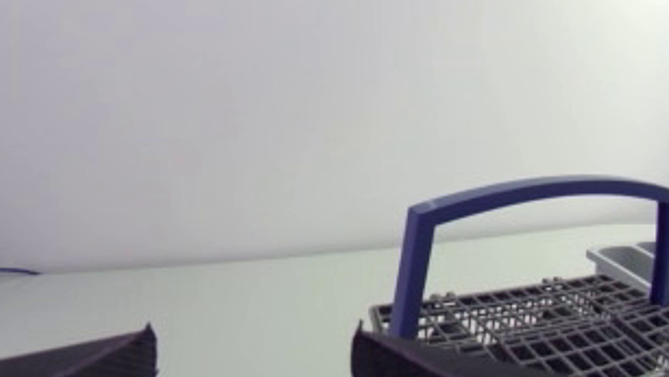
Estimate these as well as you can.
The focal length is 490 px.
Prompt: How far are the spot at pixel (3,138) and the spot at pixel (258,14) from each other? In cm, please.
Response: 46.4 centimeters.

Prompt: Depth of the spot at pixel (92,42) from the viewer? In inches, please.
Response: 26.8 inches.

